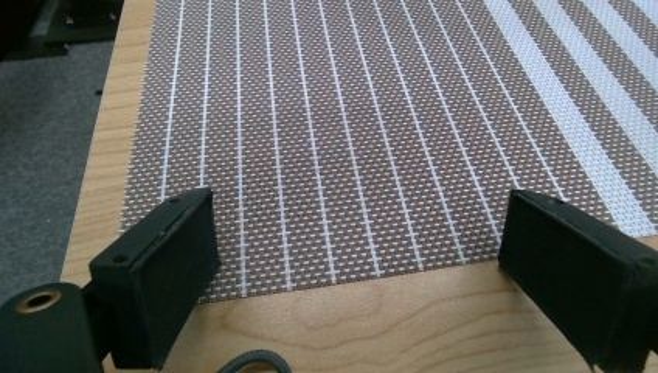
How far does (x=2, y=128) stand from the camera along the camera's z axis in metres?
0.862

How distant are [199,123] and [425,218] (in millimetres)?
88

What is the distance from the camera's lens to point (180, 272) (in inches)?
2.77

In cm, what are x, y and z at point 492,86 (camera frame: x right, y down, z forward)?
(6.4, -4.0, 13.2)

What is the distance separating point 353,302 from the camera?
95 mm

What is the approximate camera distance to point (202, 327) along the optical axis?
92 mm

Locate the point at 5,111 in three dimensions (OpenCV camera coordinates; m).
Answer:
(-0.859, -0.201, 0.888)

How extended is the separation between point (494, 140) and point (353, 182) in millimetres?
54

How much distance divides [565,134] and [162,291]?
0.136 m

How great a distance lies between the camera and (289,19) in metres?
0.152

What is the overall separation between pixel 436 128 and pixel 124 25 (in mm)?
144

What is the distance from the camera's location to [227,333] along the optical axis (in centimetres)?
9.1

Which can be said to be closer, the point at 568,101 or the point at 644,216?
the point at 644,216

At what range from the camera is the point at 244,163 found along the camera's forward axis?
0.383ft

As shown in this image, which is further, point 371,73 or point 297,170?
point 371,73

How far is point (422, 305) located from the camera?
94mm

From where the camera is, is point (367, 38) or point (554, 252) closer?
point (554, 252)

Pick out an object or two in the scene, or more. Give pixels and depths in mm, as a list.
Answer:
- placemat (349, 140): 120 mm
